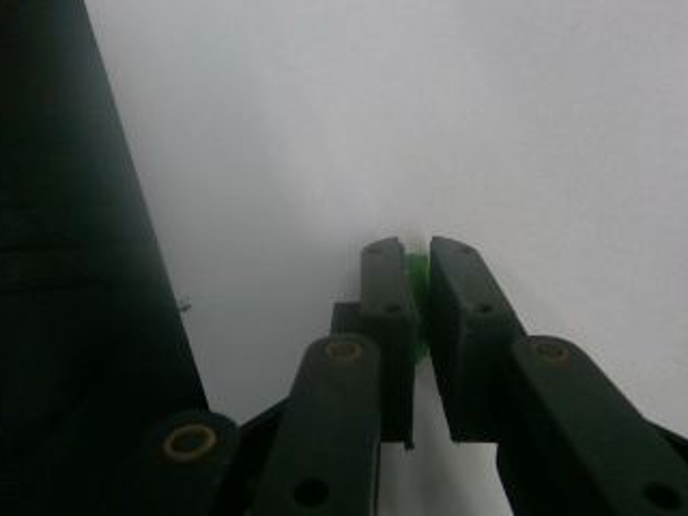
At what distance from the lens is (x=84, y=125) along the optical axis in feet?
0.423

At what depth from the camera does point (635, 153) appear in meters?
0.112

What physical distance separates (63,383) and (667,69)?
0.173 metres

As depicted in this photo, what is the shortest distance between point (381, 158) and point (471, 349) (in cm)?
6.1

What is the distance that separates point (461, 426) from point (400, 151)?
0.069 m

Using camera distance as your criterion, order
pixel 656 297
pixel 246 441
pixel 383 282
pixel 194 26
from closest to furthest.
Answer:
pixel 246 441 → pixel 383 282 → pixel 656 297 → pixel 194 26

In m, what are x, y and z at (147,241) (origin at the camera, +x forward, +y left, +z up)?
(0.124, 0.051, 0.004)

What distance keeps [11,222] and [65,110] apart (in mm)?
33

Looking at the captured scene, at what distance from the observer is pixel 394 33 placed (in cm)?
12.2

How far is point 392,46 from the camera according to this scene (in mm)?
121

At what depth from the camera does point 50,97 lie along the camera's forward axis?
0.427ft

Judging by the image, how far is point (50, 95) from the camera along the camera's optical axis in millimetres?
130

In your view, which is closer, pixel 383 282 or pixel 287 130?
pixel 383 282

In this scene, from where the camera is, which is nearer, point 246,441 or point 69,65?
point 246,441

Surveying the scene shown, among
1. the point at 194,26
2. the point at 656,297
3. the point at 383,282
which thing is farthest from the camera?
the point at 194,26

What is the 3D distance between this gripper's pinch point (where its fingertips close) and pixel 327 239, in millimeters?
23

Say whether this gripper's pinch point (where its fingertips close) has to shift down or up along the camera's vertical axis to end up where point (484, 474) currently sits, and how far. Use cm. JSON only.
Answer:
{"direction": "down", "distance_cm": 4.4}

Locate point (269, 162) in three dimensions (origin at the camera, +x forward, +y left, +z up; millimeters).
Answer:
(121, 19, 24)

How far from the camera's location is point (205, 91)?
0.410 ft

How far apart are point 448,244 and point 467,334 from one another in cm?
3.6

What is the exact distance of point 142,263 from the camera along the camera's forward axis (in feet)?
0.407

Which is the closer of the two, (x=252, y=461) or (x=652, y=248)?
(x=252, y=461)

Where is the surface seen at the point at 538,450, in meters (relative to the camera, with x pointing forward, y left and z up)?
(0.060, -0.026, -0.026)

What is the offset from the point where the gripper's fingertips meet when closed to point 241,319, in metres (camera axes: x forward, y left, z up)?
(0.005, 0.040, -0.009)

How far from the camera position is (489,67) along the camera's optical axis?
11.8cm

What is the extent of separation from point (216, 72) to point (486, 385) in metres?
0.104

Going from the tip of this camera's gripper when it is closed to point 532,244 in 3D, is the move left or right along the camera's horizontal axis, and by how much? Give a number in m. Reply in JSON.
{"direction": "right", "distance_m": 0.031}
